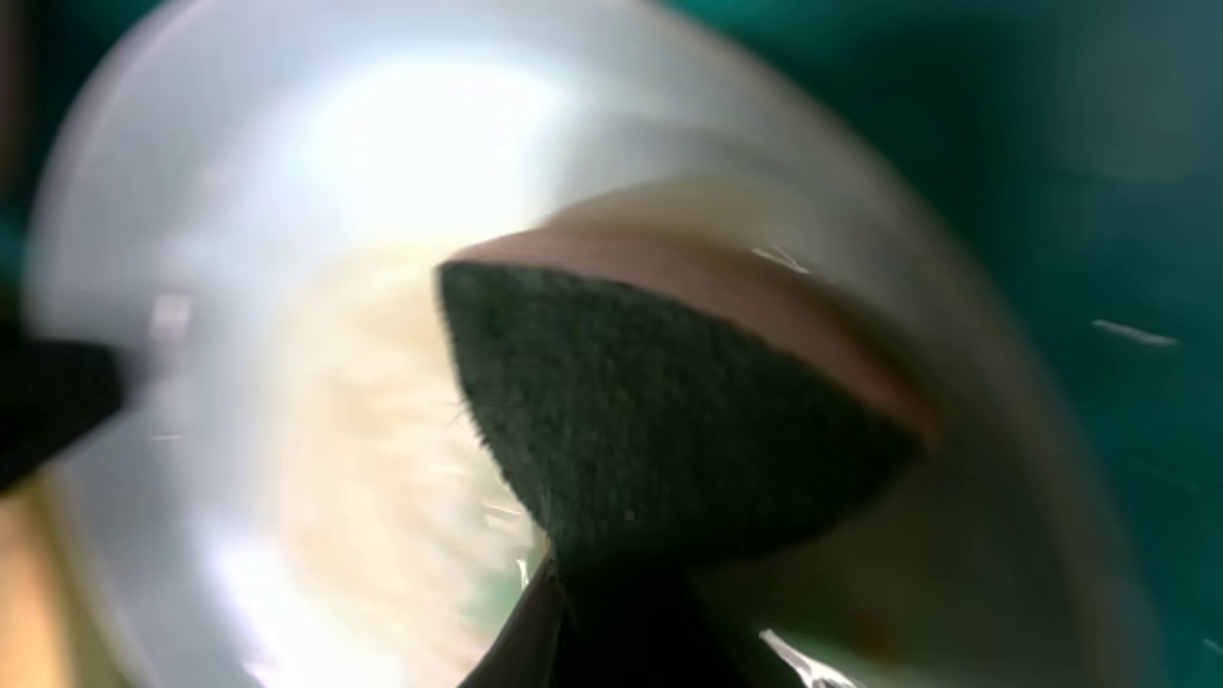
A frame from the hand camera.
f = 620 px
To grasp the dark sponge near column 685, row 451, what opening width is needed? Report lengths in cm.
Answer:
Somewhere near 3.0 centimetres.
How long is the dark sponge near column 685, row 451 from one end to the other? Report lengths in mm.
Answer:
around 55 millimetres
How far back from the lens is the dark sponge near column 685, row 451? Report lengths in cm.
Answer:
Its depth is about 7.0 centimetres.
